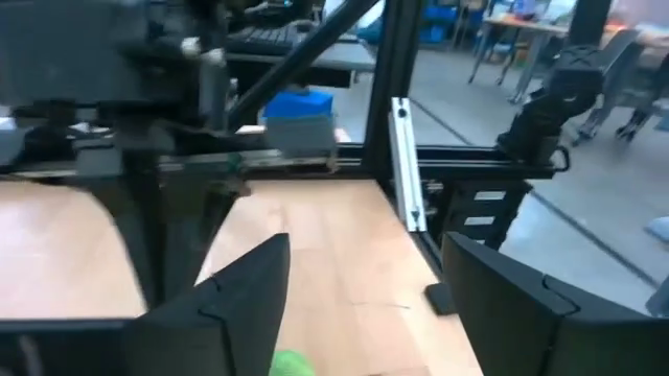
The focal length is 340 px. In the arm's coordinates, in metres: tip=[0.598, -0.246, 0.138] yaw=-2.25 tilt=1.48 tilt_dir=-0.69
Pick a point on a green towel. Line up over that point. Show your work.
Green towel: at (289, 360)
Where the gripper would land: below the image
Gap right in the image ~ -0.025 m
Gap up in the image ~ 0.049 m
Image right, in the arm's axes = (cos(yaw), sin(yaw)) = (cos(-2.25), sin(-2.25)) = (-0.628, -0.778)
Image up, in the arm's axes = (-sin(yaw), cos(yaw)) = (0.778, -0.628)
Move = gap right * image right + gap up * image up = -0.025 * (-0.628, -0.778) + 0.049 * (0.778, -0.628) = (0.054, -0.011) m
Target = tip + move = (0.598, -0.246) + (0.054, -0.011) = (0.652, -0.257) m
Length of the move = sqrt(0.054**2 + (-0.011)**2) = 0.055 m
Lined up before moving (within 0.02 m)? 0.055 >= 0.02, so no
